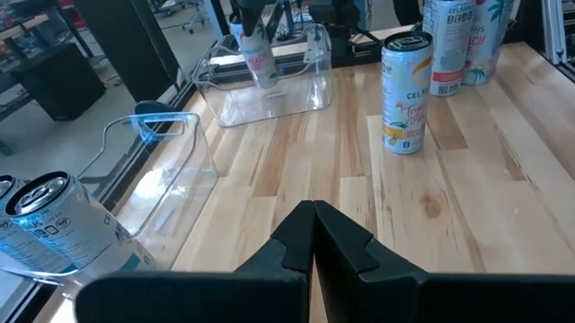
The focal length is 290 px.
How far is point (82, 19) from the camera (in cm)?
220.3
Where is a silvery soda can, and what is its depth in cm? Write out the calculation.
Position in the image: (254, 44)
Endpoints: (243, 57), (270, 46)
Size in pixels = sqrt((270 - 243)**2 + (57 - 46)**2) = 29 px
Actual size ~ 5.3 cm
Distance from the camera = focal length * actual size / size in pixels = 290 * 5.3 / 29 = 53.0 cm
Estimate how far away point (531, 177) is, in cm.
34.6
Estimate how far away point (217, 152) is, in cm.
52.1
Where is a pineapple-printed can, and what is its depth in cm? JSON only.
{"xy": [491, 13], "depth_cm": 42.8}
